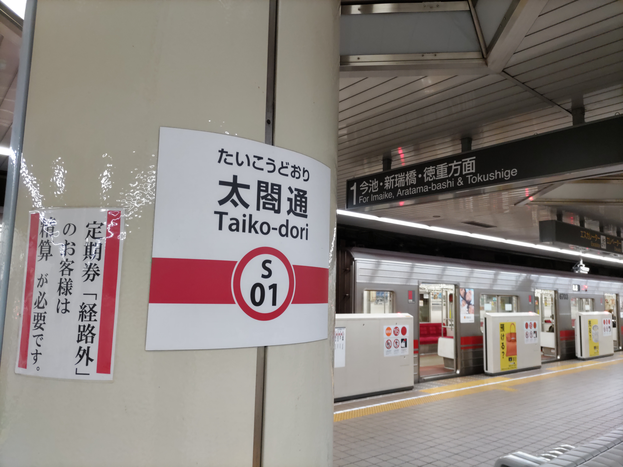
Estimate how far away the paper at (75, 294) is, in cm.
83.4
